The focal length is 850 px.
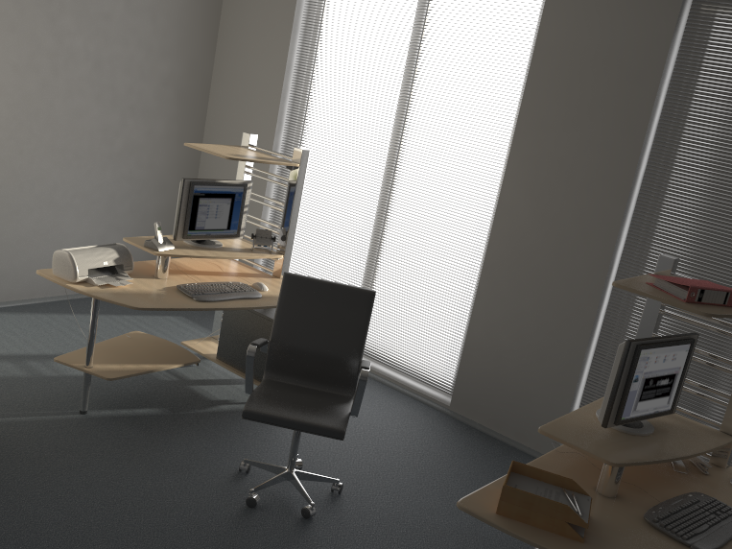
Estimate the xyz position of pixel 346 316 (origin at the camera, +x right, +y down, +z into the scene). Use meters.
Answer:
(-0.10, 0.21, 4.33)

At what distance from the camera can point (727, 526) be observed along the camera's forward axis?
323 cm

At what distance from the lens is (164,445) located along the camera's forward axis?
14.8 ft

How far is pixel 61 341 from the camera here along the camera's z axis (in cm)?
562

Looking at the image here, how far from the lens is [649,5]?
4706mm

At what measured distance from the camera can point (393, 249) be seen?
599 centimetres

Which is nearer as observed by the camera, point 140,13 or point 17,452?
point 17,452

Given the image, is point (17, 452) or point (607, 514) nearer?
point (607, 514)

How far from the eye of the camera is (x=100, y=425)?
15.1 feet

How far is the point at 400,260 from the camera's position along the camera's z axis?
596 cm

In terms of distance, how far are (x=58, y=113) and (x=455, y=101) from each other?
9.08 feet

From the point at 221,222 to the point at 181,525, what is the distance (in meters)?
2.00

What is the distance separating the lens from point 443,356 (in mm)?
5824

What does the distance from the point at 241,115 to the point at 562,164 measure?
2.77 m

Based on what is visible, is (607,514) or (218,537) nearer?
(607,514)

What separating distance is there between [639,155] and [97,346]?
10.8 ft

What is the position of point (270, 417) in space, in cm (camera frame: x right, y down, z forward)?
(-44, 66, 390)

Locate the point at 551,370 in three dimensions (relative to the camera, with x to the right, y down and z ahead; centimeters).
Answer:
(113, 59, 524)

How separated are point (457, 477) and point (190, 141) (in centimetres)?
362

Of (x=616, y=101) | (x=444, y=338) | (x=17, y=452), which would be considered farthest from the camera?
(x=444, y=338)

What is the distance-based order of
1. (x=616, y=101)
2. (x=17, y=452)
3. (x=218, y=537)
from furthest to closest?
1. (x=616, y=101)
2. (x=17, y=452)
3. (x=218, y=537)

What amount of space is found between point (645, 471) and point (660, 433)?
0.18 meters

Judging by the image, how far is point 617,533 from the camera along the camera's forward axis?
305cm
